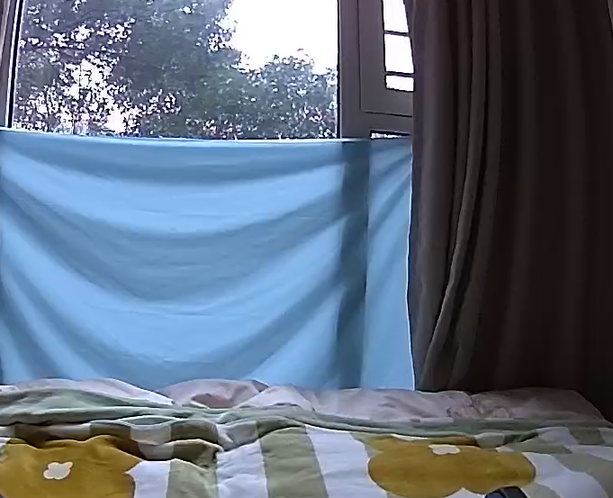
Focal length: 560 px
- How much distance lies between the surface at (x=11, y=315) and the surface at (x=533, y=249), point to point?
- 4 ft
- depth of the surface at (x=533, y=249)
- 4 ft
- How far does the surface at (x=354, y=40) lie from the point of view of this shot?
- 4 ft
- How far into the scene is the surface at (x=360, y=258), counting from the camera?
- 4 ft
